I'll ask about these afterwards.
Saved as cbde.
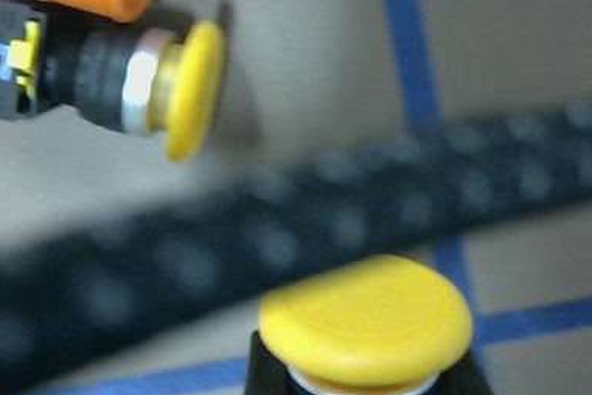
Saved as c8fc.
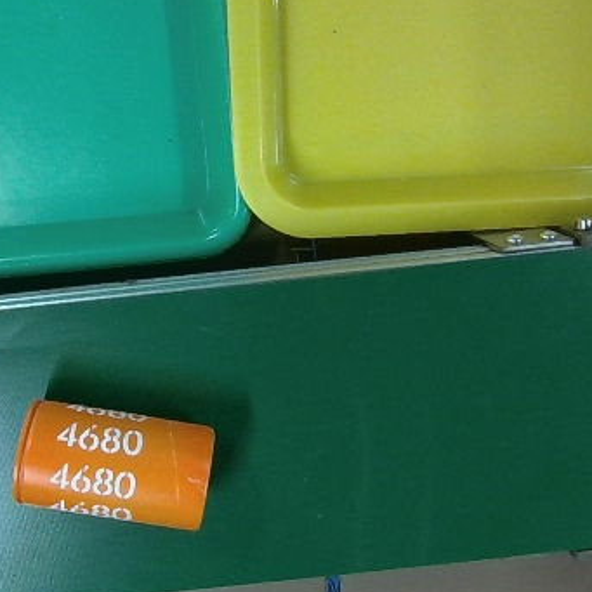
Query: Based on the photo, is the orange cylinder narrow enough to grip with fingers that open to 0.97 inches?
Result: No
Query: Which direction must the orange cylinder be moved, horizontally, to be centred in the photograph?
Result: right
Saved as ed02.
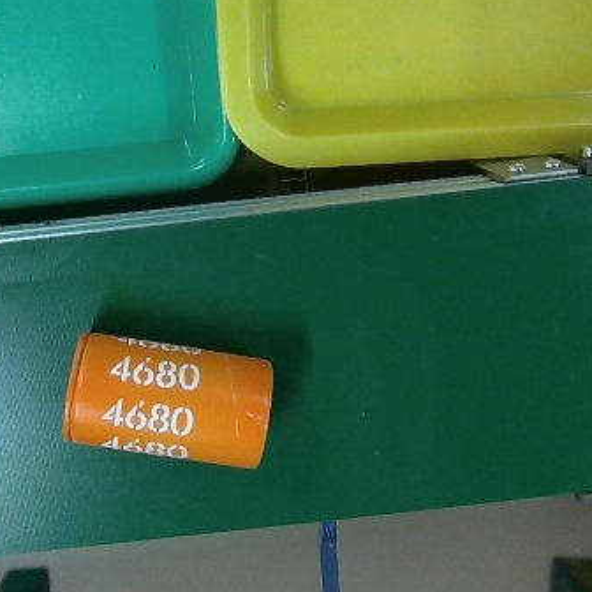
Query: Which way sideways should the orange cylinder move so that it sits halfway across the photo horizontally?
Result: right
